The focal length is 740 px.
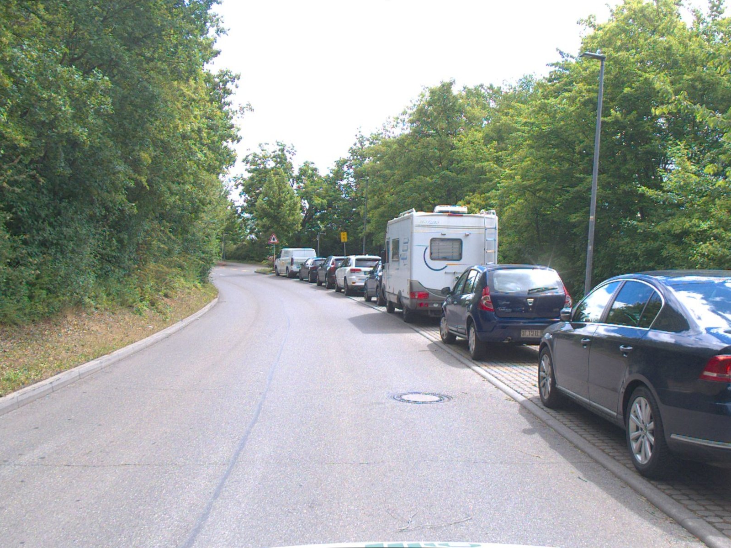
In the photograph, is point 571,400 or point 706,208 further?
point 706,208

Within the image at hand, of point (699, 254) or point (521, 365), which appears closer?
point (521, 365)

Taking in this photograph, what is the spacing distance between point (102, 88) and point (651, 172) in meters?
14.8

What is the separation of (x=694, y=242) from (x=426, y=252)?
6.44 m

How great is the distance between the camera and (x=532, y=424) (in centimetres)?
724

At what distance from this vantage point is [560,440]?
6.65 metres

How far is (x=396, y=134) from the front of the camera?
5479 centimetres

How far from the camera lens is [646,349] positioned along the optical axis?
5.49 meters

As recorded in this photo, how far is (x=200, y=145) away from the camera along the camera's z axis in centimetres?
1875

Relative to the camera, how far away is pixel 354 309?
25107 mm

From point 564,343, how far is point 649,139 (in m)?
12.5

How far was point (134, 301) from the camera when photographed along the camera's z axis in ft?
59.1

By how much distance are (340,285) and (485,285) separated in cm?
2337

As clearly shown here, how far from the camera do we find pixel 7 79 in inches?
381

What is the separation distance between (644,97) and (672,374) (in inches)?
582

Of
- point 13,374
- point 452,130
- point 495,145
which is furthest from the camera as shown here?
point 452,130

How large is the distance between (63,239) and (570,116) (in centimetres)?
1427

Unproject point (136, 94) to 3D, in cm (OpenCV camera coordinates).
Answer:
(-392, -293, 1272)

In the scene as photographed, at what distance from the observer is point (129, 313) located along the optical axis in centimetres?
1678

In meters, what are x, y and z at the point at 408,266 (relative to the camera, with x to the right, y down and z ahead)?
(1.10, -0.18, 18.96)

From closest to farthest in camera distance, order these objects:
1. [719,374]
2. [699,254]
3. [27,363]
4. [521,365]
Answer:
[719,374], [27,363], [521,365], [699,254]

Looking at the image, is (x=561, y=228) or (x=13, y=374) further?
(x=561, y=228)

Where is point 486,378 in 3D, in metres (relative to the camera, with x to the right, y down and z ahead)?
(1.71, 1.40, 10.36)
